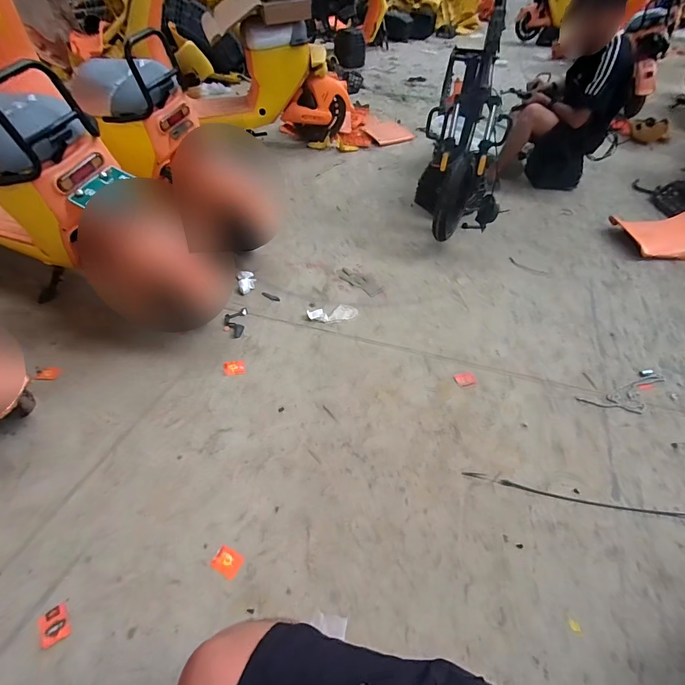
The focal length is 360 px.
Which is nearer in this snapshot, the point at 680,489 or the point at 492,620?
the point at 492,620

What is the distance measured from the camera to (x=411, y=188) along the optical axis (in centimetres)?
209.1

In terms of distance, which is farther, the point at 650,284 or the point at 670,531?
the point at 650,284

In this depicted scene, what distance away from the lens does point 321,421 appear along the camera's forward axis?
1.124 m

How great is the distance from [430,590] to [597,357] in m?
1.032

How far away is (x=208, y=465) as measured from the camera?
3.310ft

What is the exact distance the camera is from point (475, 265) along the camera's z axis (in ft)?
5.619

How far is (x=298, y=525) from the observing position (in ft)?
3.035

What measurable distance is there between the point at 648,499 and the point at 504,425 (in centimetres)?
40.6

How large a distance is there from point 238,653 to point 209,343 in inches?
48.65

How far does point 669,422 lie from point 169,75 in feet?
6.587

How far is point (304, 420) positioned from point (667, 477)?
3.552ft

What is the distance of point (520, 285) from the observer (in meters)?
1.596

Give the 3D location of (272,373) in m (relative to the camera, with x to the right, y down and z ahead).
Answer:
(-0.236, 0.104, 1.218)

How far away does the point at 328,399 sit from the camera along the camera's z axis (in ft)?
3.842

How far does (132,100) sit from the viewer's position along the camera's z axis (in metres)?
1.142

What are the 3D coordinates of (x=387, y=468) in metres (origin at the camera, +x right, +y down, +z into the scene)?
(0.130, 0.362, 1.039)

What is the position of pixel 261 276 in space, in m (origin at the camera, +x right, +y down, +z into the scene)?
(-0.350, -0.286, 1.569)

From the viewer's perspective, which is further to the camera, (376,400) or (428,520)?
(376,400)

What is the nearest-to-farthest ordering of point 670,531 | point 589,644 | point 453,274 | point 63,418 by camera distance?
point 589,644 → point 670,531 → point 63,418 → point 453,274

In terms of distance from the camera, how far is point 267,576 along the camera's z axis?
2.776ft

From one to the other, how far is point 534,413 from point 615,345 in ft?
1.730

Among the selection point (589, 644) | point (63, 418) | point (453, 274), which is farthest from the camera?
point (453, 274)
